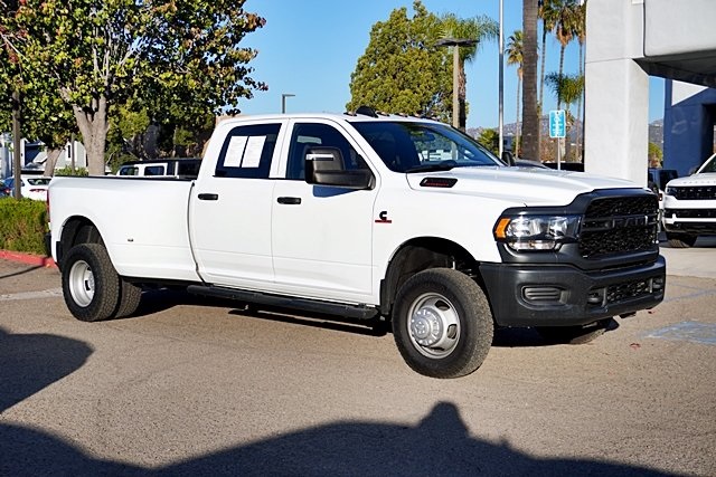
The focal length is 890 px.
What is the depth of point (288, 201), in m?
7.27
